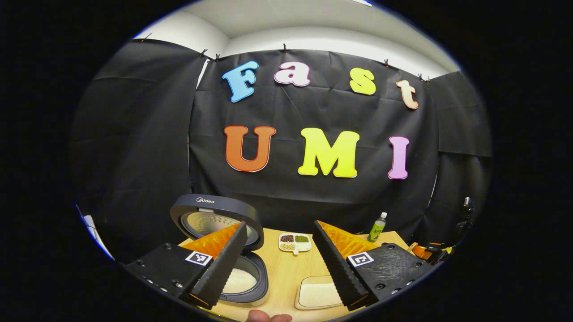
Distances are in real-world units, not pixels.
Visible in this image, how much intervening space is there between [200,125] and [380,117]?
44.51 inches

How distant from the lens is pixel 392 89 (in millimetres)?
618

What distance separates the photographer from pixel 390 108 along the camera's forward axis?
0.649 metres

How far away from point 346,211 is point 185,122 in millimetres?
1191

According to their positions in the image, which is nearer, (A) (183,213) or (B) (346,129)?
(A) (183,213)

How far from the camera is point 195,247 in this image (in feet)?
0.242

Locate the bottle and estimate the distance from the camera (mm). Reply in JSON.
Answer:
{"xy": [378, 226], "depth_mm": 512}

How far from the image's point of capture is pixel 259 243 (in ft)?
0.974

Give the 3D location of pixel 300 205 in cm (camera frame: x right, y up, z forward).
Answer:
(8.1, -27.0, 78.6)

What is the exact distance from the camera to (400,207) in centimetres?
63.5

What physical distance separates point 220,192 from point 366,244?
88.8 cm

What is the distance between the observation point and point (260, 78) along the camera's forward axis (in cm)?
74.3

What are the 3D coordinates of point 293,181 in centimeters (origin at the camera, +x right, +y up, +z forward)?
(4.4, -11.2, 78.8)

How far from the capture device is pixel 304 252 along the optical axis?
52.4cm

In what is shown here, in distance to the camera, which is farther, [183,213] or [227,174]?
[227,174]

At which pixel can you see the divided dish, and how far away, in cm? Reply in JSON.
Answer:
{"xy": [294, 242], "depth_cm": 59.5}

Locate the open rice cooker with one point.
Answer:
(250, 277)

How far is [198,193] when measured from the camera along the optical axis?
2.743ft

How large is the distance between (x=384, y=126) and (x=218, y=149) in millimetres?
1022
